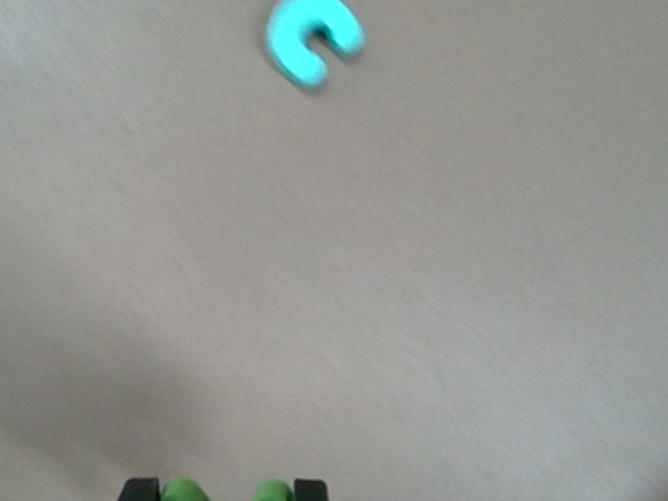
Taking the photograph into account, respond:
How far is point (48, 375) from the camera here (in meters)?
0.19

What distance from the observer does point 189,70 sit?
19.9 cm

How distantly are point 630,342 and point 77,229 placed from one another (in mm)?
170

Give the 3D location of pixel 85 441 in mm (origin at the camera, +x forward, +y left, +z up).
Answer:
(194, 71, -54)

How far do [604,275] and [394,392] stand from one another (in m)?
0.07

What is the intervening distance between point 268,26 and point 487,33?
0.215 feet

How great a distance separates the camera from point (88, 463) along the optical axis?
7.63 inches

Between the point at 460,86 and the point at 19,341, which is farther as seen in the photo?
the point at 460,86

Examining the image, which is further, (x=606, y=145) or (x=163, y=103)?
(x=606, y=145)

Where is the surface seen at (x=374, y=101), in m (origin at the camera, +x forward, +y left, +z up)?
(0.210, -0.011, 0.043)

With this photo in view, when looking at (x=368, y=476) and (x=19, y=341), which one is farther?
(x=368, y=476)

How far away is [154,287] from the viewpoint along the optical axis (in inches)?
7.78

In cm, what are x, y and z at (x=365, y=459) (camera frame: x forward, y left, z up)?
(21.0, -0.9, -6.2)

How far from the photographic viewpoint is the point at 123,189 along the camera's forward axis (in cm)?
19.6

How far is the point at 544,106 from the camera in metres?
0.22

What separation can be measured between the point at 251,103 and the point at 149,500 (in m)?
0.11

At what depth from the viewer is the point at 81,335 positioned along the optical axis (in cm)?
19.3

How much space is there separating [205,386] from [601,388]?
4.77 inches

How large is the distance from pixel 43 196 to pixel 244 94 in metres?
0.06

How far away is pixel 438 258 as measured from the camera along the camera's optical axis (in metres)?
0.21

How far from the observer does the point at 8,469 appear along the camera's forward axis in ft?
0.62
